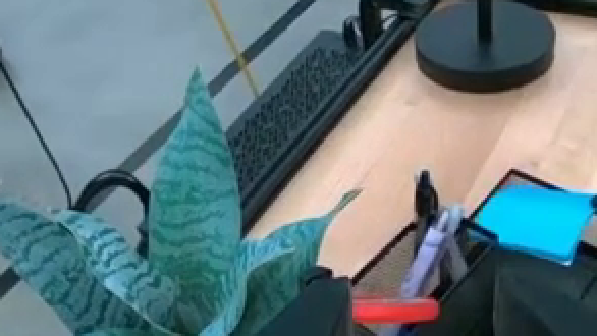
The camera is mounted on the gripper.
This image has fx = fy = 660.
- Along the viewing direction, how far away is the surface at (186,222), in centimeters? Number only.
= 36.7
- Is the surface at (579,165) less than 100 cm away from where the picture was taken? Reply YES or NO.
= YES.
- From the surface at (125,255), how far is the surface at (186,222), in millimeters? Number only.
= 37
